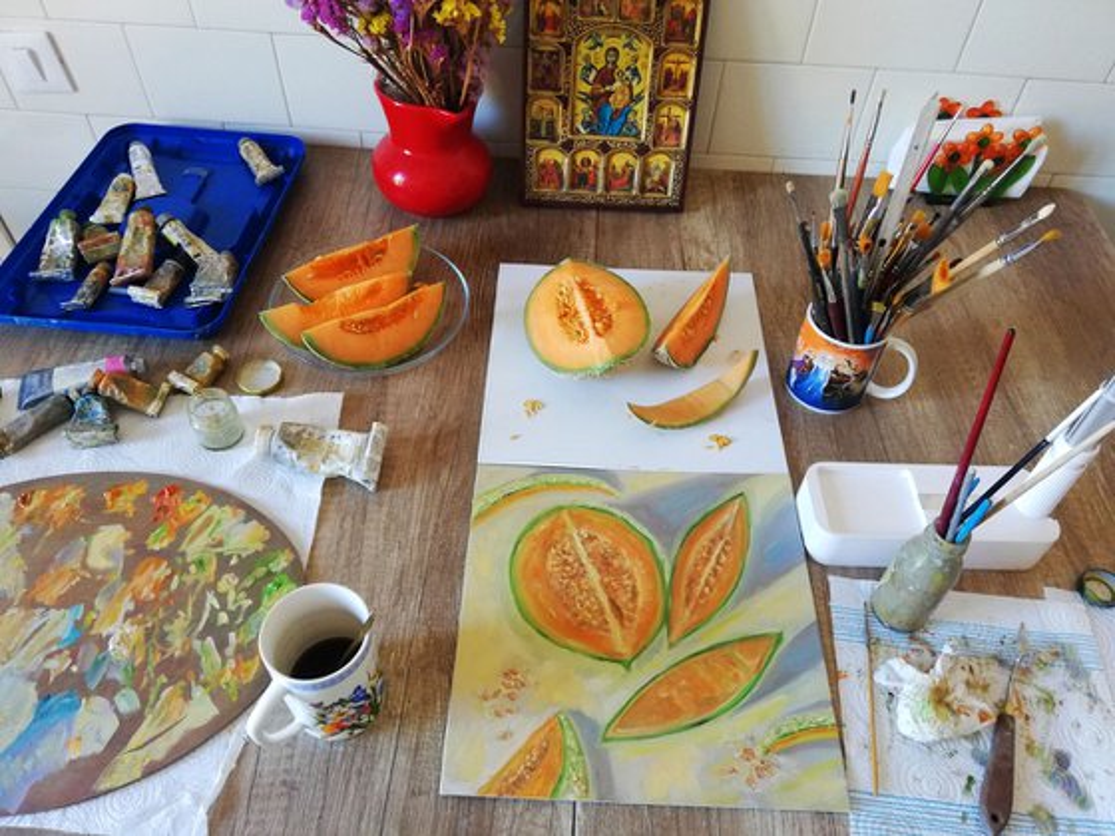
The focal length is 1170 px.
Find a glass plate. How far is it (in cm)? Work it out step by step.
Pixel: (441, 333)
Opposite edges: (277, 345), (470, 297)
Apparent size = sqrt((470 - 277)^2 + (345 - 297)^2) = 199 px
Real size: about 19.1 cm
Depth = focal length * real size / apparent size = 1170 * 19.1 / 199 = 112.3 cm
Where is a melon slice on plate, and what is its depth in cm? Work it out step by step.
Pixel: (333, 307)
Opposite edges: (267, 329), (409, 279)
Apparent size = sqrt((409 - 267)^2 + (329 - 279)^2) = 151 px
Real size: about 13.6 cm
Depth = focal length * real size / apparent size = 1170 * 13.6 / 151 = 105.4 cm
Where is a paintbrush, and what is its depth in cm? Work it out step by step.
Pixel: (974, 436)
Opposite edges: (938, 536), (1012, 329)
Apparent size = sqrt((1012 - 938)^2 + (536 - 329)^2) = 220 px
Real size: about 15.4 cm
Depth = focal length * real size / apparent size = 1170 * 15.4 / 220 = 81.9 cm
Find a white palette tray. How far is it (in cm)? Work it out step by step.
Pixel: (904, 510)
Opposite edges: (797, 502), (1060, 534)
Apparent size = sqrt((1060 - 797)^2 + (534 - 502)^2) = 265 px
Real size: about 20.9 cm
Depth = focal length * real size / apparent size = 1170 * 20.9 / 265 = 92.3 cm
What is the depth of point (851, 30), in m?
1.16
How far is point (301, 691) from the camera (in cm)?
75.6
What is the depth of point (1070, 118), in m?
1.22
